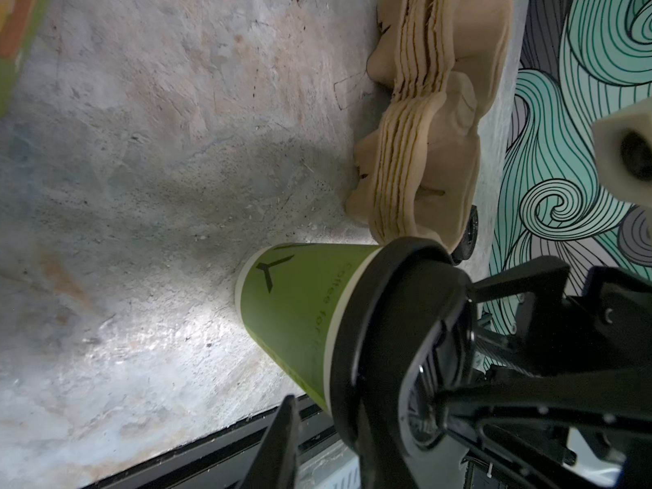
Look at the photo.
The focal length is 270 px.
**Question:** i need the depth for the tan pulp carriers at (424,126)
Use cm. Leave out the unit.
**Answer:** 17.4

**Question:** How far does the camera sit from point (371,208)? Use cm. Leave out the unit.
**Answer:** 19.5

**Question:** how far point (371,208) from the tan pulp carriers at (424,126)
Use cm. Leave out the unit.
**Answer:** 5.8

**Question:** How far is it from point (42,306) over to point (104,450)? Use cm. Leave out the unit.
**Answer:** 7.6

